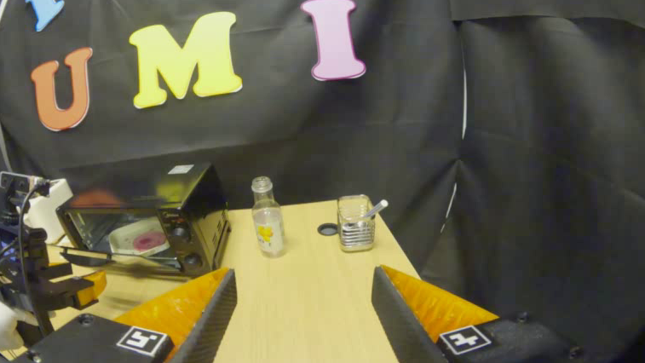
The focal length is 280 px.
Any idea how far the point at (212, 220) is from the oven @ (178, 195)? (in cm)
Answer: 11.6cm
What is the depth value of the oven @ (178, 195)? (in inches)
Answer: 17.8in
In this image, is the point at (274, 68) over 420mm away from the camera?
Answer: yes
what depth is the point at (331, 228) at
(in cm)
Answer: 66.8cm
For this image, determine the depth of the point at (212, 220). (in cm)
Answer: 54.5cm
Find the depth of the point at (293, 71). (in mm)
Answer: 717mm
